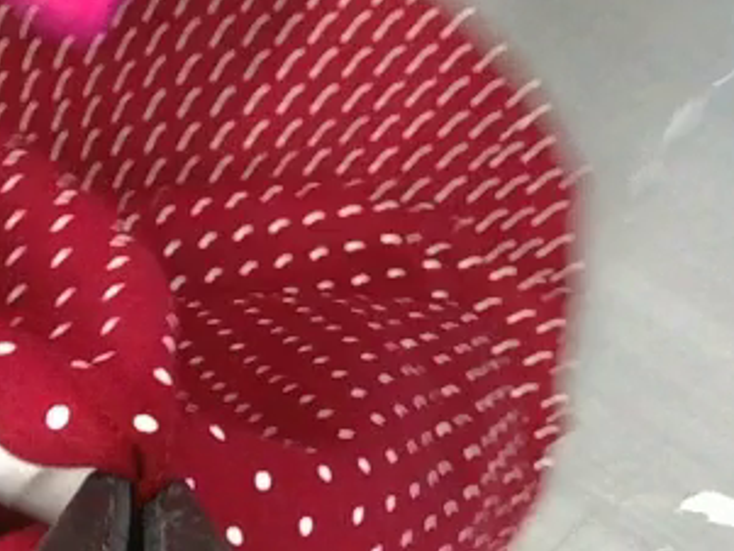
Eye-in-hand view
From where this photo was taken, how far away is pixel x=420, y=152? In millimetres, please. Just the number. 403
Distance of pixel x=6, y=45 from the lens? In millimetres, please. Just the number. 376
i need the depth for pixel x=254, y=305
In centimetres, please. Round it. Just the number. 34
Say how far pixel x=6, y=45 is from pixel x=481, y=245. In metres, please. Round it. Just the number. 0.19
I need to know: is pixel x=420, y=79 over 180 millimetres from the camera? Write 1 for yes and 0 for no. 1
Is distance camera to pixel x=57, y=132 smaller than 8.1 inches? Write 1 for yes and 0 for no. 0
